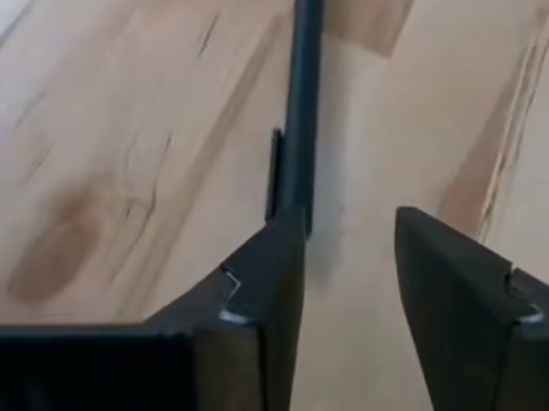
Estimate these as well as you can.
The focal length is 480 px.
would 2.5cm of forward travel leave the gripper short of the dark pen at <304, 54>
yes
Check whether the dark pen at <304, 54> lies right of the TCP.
no
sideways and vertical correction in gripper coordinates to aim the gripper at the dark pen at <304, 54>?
left: 1.4cm / up: 3.0cm
